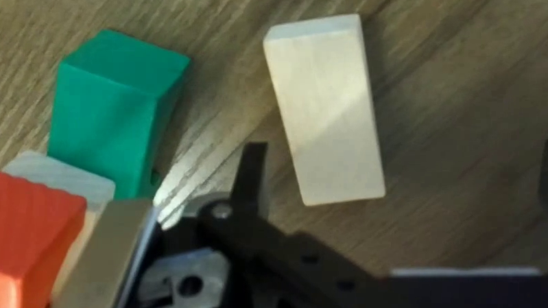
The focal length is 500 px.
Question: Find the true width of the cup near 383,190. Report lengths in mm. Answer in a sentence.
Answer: I can't tell, because I don't see any cup.

Question: What's the range from the camera to the pale rectangular wooden block near 328,115 in mm? Answer in a sentence.
Answer: The camera is 153 mm from the pale rectangular wooden block near 328,115.

